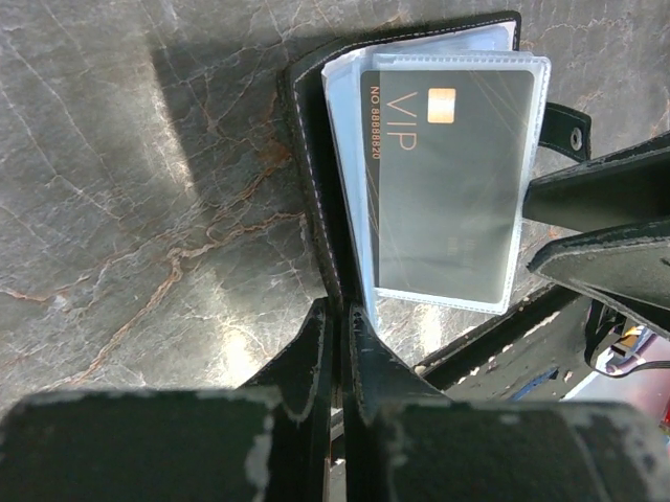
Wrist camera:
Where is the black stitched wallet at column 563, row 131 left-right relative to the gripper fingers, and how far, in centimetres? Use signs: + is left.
-9.8
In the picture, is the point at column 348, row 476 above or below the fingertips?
below
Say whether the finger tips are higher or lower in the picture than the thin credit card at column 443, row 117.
lower
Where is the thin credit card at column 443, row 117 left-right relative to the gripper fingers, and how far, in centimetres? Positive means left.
-3.3
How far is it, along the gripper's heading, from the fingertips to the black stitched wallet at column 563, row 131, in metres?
0.084
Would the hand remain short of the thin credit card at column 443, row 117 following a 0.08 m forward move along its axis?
nope
